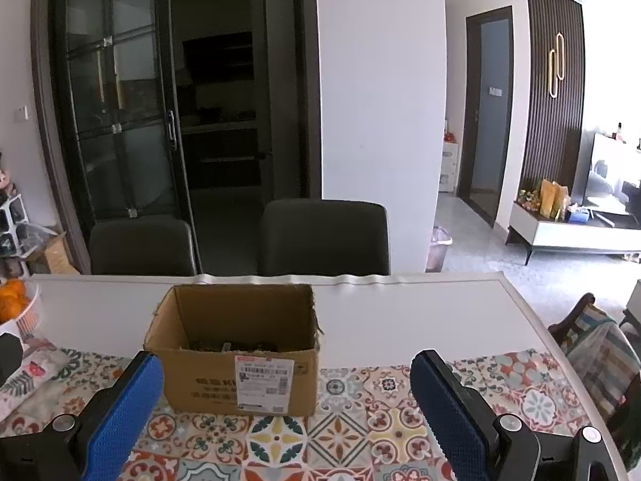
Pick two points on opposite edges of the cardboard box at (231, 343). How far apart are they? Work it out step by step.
Real size ≈ 20.5 cm
Edges: (231, 284), (231, 414)
Apparent size = 414 − 284 = 130 px
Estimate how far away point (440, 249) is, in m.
1.962
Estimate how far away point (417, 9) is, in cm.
107.0
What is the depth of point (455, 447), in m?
0.077
